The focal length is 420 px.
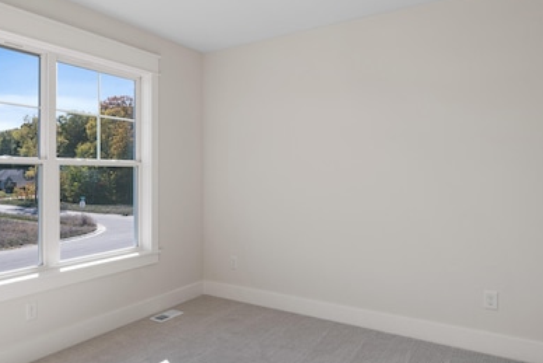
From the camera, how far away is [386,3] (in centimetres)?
347

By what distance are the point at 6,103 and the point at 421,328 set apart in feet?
11.7

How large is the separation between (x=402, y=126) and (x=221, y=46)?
1996 millimetres

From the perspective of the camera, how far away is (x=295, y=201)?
413cm

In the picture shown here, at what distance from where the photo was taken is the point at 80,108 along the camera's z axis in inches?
129

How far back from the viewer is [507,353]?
10.9 feet

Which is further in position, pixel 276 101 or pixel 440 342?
pixel 276 101

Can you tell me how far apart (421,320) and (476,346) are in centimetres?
38

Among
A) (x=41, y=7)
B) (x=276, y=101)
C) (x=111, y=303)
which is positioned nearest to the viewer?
(x=41, y=7)

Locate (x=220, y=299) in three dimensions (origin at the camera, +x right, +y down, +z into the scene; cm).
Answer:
(-56, 123, 444)

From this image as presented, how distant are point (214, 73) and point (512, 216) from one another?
2.97 meters

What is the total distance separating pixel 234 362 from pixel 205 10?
8.90ft

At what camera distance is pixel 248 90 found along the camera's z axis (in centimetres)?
434

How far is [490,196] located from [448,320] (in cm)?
99

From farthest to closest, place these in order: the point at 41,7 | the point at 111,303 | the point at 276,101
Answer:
the point at 276,101 > the point at 111,303 > the point at 41,7

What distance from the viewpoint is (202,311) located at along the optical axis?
13.1ft

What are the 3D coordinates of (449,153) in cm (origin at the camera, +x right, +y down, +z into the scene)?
(133, -22, 348)

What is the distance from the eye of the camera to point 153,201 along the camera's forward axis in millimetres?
3920

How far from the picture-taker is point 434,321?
140 inches

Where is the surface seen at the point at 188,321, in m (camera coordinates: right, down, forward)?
(-0.75, 1.24, 3.72)

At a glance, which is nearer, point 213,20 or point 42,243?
point 42,243

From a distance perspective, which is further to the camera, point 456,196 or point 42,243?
point 456,196

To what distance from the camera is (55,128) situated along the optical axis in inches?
118
